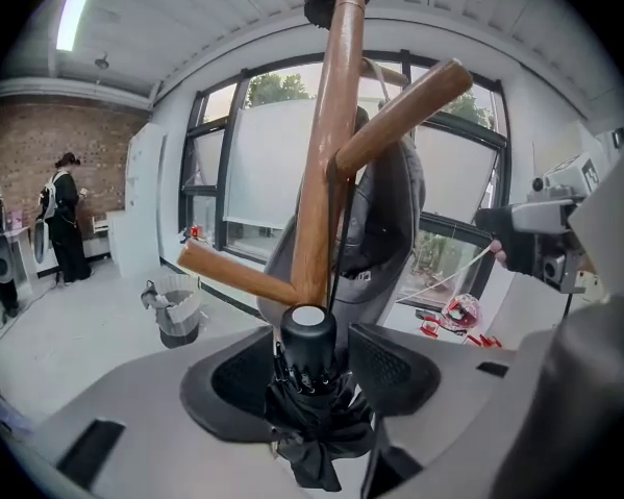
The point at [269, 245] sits 1648 millimeters from the camera.
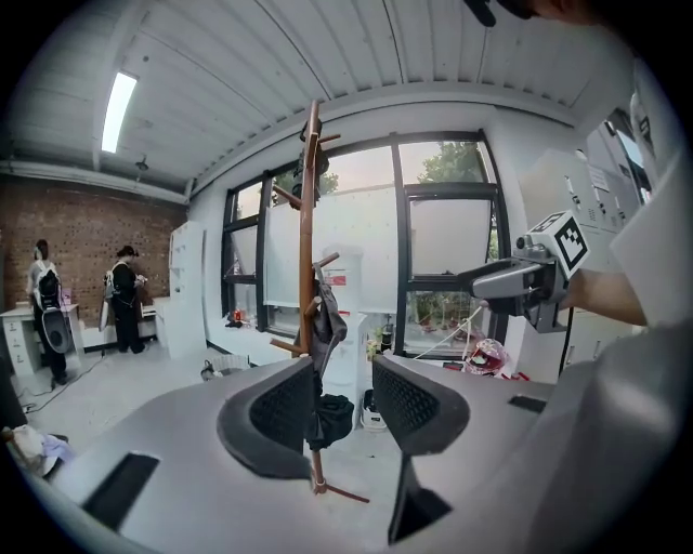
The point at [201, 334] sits 1943 millimeters from the camera.
